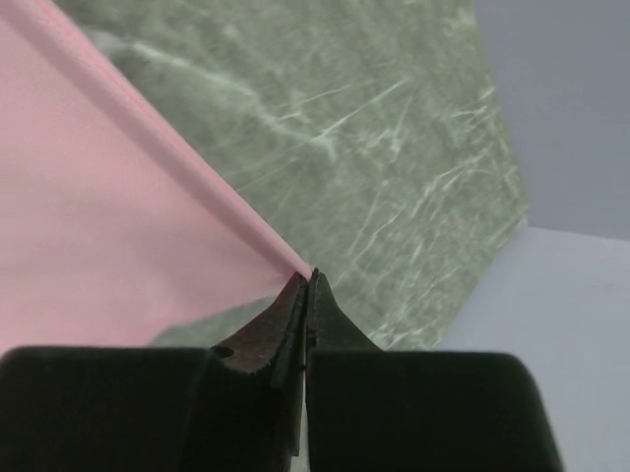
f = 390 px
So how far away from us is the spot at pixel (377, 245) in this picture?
~12.4 inches.
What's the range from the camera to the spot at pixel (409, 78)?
~11.9 inches.
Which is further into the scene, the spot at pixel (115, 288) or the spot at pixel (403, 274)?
The spot at pixel (403, 274).
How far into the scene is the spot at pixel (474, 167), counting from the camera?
~14.9 inches.
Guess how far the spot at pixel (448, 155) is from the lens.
~13.8 inches.
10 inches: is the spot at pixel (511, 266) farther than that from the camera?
Yep.
